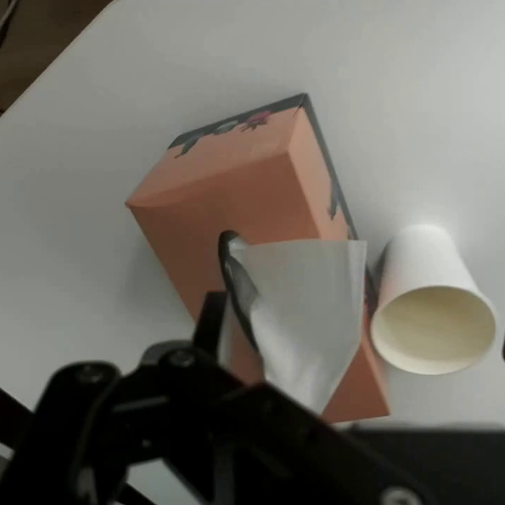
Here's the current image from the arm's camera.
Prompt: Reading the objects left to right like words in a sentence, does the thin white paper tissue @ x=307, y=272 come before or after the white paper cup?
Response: Before

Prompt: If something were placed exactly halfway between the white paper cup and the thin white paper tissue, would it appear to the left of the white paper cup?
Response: Yes

